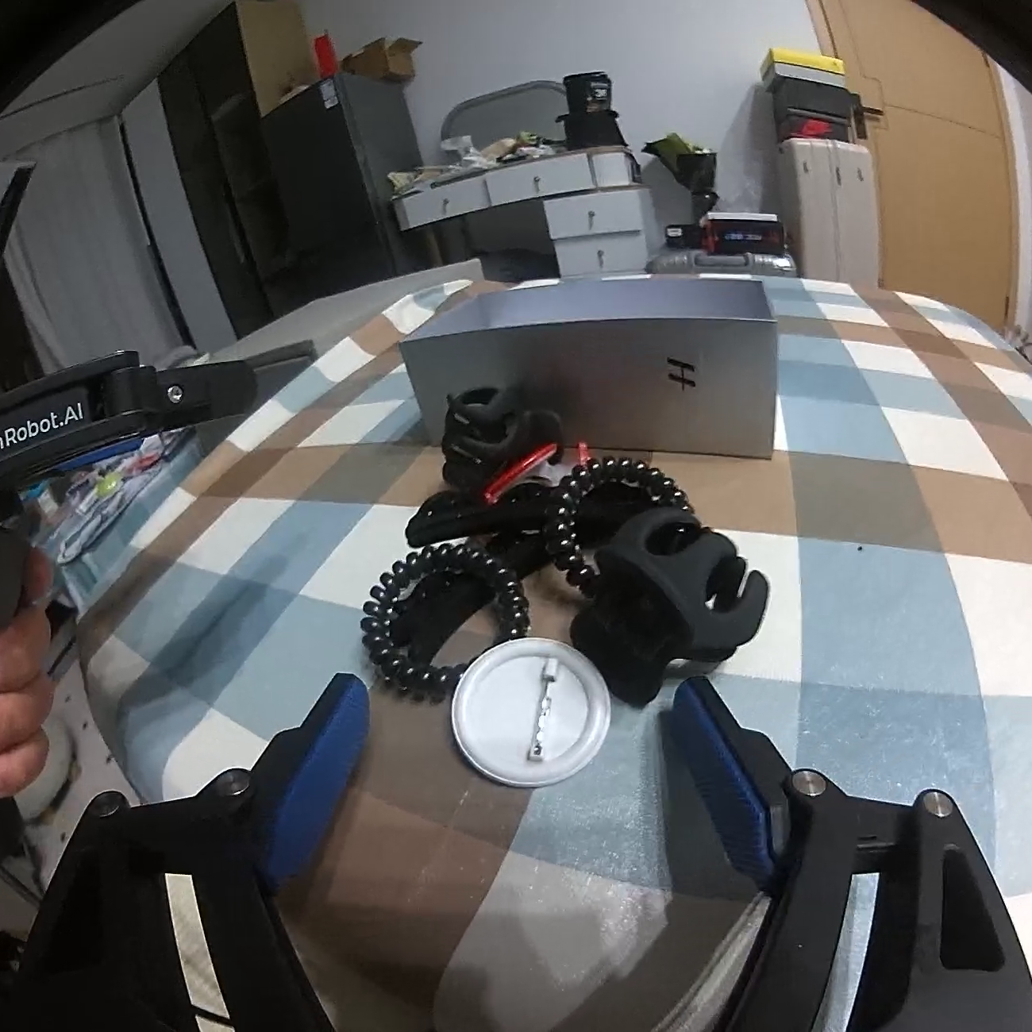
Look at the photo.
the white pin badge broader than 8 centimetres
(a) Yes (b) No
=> b
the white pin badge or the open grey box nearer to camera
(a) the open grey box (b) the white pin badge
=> b
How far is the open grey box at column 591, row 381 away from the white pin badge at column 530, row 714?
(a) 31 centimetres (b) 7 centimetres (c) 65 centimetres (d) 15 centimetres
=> d
